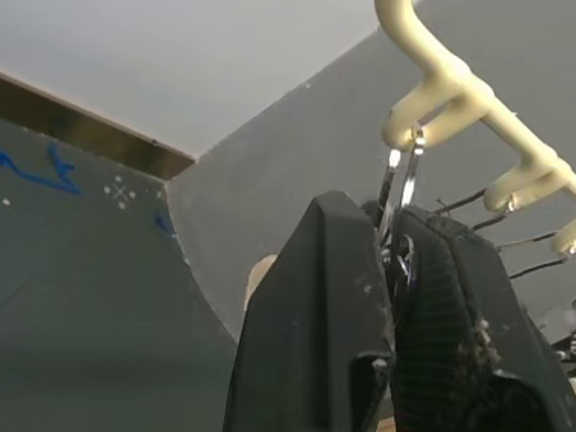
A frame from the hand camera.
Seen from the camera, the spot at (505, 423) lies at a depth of 0.063m.
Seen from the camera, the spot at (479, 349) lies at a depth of 0.064m.
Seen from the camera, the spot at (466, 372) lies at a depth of 0.064m.
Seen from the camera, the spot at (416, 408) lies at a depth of 0.073m.
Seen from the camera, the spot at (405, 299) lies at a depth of 0.081m.
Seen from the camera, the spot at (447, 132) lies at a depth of 0.108m.
